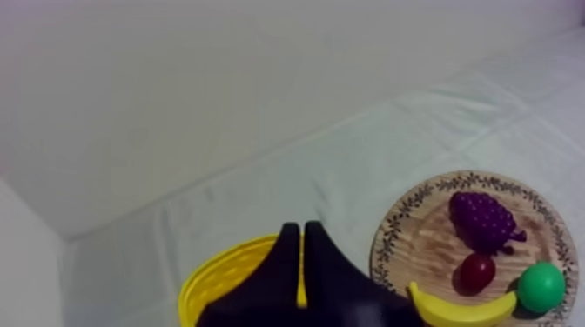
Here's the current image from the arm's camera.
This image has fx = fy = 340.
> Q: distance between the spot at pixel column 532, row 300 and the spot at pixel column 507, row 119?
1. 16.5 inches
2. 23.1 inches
1.
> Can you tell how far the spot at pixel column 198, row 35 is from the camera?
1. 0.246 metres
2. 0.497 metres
2.
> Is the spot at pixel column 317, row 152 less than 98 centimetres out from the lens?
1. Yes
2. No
1.
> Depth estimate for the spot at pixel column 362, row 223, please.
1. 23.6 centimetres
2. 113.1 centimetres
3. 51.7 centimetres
3.
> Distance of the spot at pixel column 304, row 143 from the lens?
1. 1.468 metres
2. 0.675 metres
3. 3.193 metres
2.
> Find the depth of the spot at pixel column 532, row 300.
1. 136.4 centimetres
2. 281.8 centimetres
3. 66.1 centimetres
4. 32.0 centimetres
4.
